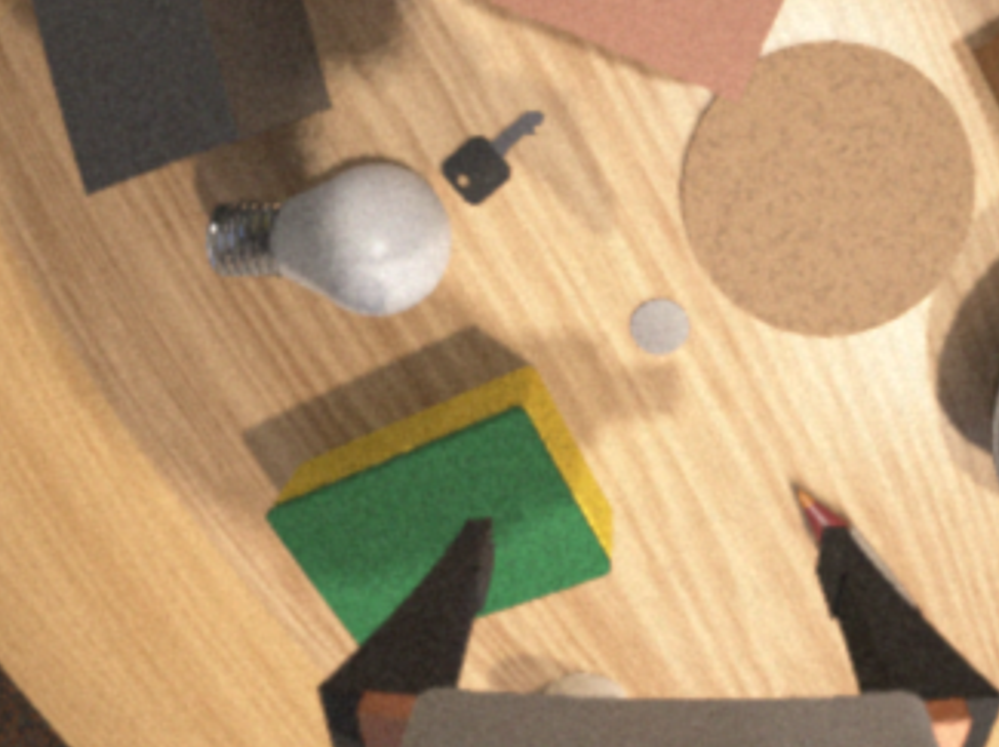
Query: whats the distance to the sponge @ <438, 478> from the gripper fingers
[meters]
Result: From the fingertips, the distance to the sponge @ <438, 478> comes to 0.108 m.
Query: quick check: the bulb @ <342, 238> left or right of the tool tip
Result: Relative to the end effector, the bulb @ <342, 238> falls on the left.
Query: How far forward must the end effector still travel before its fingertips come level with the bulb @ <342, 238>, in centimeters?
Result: The remaining forward travel before the fingers are even with the bulb @ <342, 238> is 6.9 cm.
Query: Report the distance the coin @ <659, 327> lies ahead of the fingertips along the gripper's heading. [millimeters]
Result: Along the tool axis, the coin @ <659, 327> sits beyond the tool tip by 115 mm.
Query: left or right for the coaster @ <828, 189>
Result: In the photo, the coaster @ <828, 189> is found to the right of the gripper.
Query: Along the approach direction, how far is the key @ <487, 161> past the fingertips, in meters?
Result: The gripper's remaining advance to be level with the key @ <487, 161> is 0.112 m.
